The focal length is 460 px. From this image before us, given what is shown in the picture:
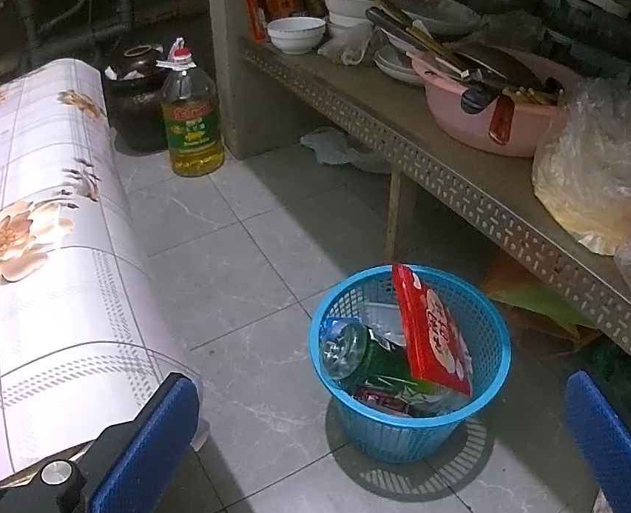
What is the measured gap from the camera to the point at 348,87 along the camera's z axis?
0.750 m

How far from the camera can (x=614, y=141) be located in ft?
1.286

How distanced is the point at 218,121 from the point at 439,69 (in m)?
0.755

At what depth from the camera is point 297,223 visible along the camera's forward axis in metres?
1.055

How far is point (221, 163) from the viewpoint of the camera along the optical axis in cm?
126.3

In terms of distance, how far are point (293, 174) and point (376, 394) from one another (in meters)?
0.795

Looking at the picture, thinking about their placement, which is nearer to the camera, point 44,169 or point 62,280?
point 62,280

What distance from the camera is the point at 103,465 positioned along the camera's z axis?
7.2cm

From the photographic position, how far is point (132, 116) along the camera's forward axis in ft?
4.081

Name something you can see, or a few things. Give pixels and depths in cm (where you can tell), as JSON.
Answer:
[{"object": "dark jar", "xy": [135, 95], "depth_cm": 119.8}, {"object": "perforated shelf", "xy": [501, 214], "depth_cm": 50.0}, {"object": "blue basket", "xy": [410, 362]}, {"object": "pink basin", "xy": [479, 118]}, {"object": "cooking oil bottle", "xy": [190, 118], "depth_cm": 112.0}, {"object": "red packet", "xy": [433, 332], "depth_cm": 49.8}]

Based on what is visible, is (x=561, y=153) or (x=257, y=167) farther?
(x=257, y=167)

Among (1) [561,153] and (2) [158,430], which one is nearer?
(2) [158,430]

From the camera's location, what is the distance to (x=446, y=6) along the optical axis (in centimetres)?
73.9

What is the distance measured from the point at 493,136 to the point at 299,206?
727 mm

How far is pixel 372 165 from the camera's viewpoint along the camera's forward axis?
1.168m

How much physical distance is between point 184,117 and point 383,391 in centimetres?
89.6

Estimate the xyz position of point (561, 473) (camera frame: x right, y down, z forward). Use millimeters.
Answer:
(372, 345, 578)

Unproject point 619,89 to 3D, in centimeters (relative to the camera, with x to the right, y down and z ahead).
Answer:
(33.5, -19.0, 40.3)
